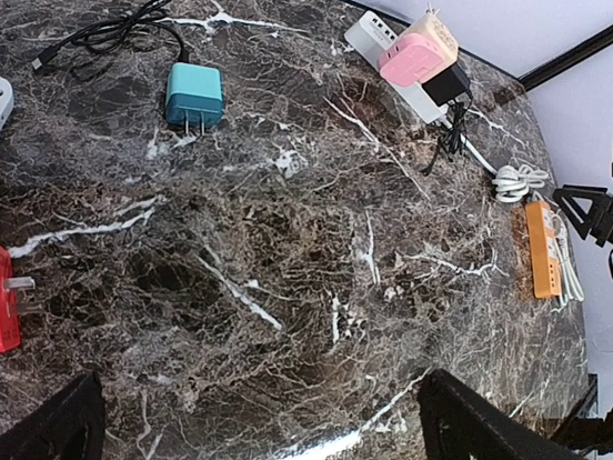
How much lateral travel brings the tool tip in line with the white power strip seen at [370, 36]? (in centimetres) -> 12.8 right
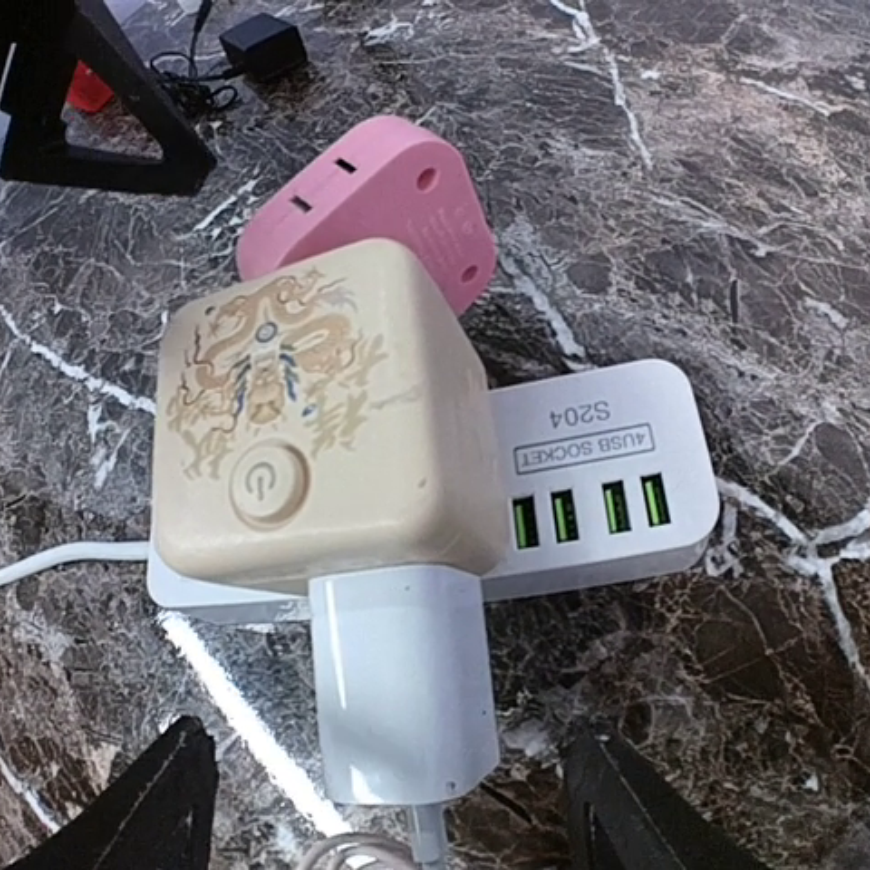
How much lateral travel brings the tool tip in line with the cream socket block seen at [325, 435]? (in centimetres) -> 1.1 left
